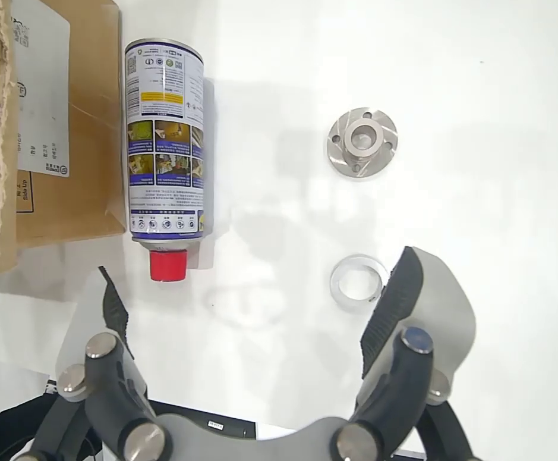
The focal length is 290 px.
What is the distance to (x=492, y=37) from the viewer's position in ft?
0.743

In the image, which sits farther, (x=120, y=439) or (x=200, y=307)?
(x=200, y=307)

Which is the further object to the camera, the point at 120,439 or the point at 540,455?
the point at 540,455

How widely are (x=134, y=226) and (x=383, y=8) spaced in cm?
28.2

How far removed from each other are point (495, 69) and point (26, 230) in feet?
1.268

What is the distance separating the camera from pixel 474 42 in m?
0.229

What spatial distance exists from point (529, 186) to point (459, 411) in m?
0.204

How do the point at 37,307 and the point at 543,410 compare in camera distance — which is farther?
the point at 37,307

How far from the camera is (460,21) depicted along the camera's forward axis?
0.754 feet

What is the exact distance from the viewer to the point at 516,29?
222 millimetres

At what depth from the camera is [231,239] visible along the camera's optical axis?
288 mm

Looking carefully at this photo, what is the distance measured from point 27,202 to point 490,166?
1.189ft

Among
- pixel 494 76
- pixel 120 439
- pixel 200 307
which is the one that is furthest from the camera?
pixel 200 307

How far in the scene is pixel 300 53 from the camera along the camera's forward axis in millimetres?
258

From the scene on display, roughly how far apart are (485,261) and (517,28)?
18.9cm

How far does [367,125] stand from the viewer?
0.232m

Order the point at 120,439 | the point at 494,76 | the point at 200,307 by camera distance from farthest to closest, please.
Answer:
the point at 200,307 > the point at 494,76 > the point at 120,439

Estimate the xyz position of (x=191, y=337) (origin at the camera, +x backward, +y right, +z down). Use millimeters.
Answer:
(-307, -95, 119)

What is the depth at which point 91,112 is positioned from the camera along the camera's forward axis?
0.255 meters

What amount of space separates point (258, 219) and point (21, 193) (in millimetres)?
188

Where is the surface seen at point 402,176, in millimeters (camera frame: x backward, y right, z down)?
(-251, 105, -44)

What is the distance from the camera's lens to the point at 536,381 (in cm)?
24.3

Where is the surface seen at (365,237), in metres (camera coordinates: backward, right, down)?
(-0.261, 0.076, 0.008)
